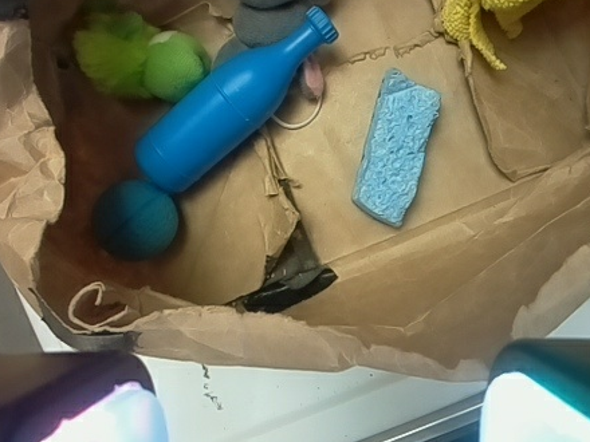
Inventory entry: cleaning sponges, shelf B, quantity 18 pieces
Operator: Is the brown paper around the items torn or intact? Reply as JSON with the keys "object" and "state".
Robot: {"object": "brown paper", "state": "torn"}
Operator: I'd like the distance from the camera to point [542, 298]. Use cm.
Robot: 10.4 cm
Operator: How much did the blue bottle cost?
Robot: I can't tell the bottle's price from this picture.
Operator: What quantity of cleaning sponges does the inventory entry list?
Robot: The entry lists 18 pieces.
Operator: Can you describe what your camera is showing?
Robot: I'm looking down into a torn brown paper bag that holds a blue bottle, a dark teal ball, a light blue sponge-like block, a fuzzy green toy and some other soft items.
